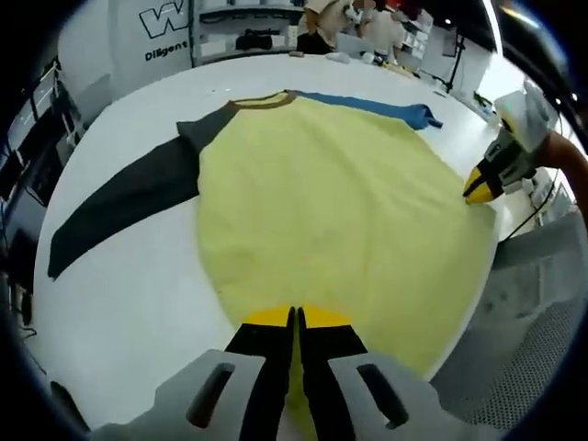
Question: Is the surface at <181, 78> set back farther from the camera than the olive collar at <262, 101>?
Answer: yes

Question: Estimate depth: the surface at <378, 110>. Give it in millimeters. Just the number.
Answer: 330

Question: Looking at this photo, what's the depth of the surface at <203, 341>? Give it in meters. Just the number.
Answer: 0.102

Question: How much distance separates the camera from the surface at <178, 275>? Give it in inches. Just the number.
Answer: 5.0

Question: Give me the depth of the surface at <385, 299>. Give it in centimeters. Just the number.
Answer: 12.8

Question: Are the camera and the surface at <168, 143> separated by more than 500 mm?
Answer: no

